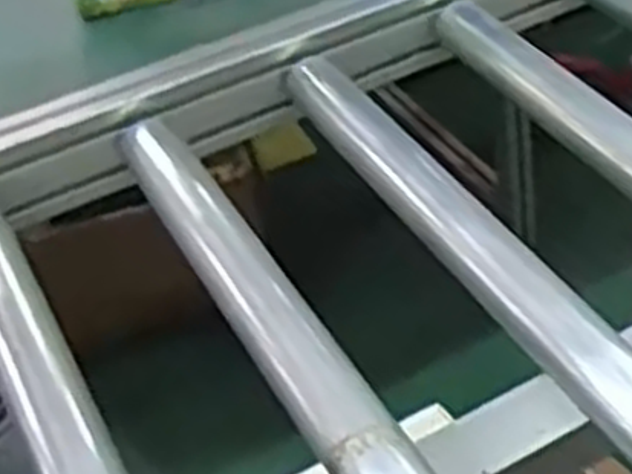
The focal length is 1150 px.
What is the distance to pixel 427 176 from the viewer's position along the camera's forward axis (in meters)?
0.881

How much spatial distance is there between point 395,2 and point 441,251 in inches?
13.20

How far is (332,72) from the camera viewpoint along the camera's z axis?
3.206 ft

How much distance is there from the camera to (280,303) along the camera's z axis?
779mm

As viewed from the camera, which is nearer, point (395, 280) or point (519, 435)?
point (519, 435)

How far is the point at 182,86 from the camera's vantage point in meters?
0.969

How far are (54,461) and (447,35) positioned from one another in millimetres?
502

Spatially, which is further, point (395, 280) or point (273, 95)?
point (395, 280)

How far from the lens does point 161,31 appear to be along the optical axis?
3.510 feet

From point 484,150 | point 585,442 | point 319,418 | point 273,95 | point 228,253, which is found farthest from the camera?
point 484,150

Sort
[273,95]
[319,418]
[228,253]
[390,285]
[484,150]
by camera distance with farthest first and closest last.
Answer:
1. [484,150]
2. [390,285]
3. [273,95]
4. [228,253]
5. [319,418]

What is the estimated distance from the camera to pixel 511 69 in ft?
3.006

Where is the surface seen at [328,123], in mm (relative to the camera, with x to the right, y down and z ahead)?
(10, -94, 949)

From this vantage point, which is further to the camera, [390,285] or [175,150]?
[390,285]

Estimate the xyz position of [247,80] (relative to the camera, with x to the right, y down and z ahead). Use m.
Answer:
(-0.058, -0.133, 0.985)

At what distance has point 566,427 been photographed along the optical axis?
89.7cm

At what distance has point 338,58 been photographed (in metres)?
1.007

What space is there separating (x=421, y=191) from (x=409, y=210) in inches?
1.78

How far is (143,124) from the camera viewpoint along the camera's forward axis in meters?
0.938

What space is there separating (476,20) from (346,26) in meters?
0.115

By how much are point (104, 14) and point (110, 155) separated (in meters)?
0.154

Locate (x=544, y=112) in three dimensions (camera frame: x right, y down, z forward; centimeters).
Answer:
(17.9, -9.8, 88.9)

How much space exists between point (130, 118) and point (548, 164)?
89.2 cm
